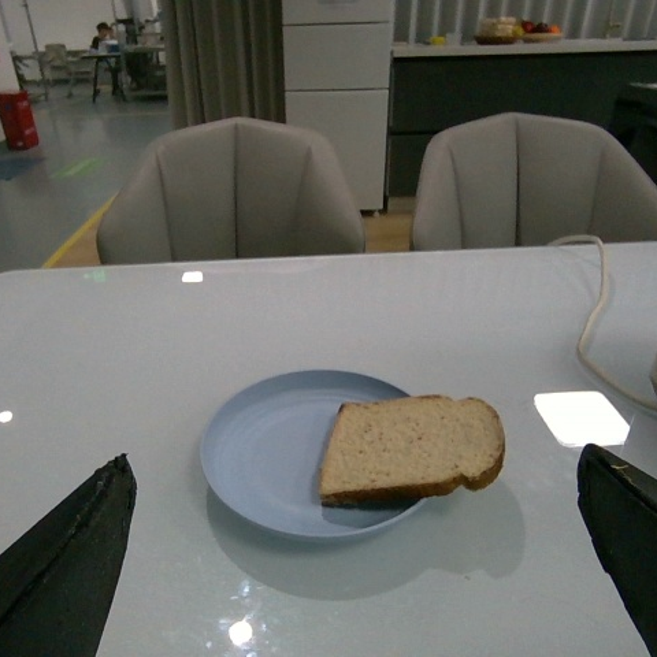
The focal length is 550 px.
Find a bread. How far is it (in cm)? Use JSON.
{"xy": [409, 448], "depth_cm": 41.9}
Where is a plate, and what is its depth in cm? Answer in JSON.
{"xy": [264, 441], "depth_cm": 48.0}
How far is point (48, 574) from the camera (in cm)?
7.5
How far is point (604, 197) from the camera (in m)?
0.973
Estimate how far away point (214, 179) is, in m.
1.021
